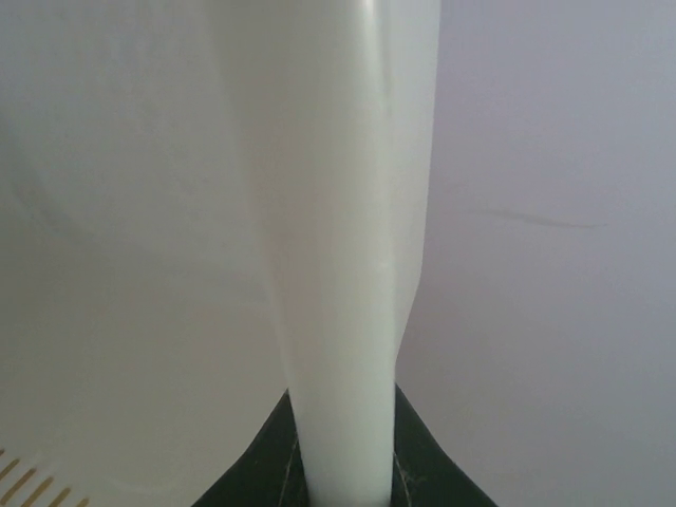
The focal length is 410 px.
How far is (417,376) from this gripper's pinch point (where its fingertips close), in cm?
31.8

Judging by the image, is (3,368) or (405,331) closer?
(3,368)

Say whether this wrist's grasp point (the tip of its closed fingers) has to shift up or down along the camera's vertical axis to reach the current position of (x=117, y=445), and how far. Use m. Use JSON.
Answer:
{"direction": "down", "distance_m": 0.070}

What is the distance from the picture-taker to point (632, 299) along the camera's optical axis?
0.319 meters

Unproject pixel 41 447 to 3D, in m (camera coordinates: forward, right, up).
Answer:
(0.219, -0.159, -0.103)

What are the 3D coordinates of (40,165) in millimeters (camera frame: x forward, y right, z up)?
(298, -218, 66)

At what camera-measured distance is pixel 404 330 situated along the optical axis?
15.23 inches

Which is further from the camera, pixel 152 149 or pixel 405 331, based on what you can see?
pixel 405 331

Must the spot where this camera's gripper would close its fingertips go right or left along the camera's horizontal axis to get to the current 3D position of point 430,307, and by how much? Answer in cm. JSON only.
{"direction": "right", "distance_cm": 8.1}

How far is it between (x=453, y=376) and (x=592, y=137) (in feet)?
0.750

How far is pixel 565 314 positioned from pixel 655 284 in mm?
66

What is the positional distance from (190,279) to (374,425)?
0.268 meters

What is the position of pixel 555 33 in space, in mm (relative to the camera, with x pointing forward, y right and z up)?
(289, 152, 157)

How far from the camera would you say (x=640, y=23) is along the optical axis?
270mm

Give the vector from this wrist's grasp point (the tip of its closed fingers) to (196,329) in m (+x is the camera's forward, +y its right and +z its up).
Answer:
(0.185, -0.098, -0.017)

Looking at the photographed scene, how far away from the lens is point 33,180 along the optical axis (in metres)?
0.303

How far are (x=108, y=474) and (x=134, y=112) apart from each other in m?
0.216

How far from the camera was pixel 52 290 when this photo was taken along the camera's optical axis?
29.8cm

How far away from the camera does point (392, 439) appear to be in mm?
63

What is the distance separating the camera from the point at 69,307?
29.2cm

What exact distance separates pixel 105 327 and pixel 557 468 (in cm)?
39.7

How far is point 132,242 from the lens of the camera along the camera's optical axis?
0.316 meters

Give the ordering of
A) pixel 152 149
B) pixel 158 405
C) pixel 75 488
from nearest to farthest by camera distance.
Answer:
pixel 75 488
pixel 158 405
pixel 152 149

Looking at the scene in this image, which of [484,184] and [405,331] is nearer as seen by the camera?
[484,184]

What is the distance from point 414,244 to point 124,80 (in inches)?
9.73

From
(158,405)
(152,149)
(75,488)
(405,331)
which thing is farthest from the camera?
(405,331)

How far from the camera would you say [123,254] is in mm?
319
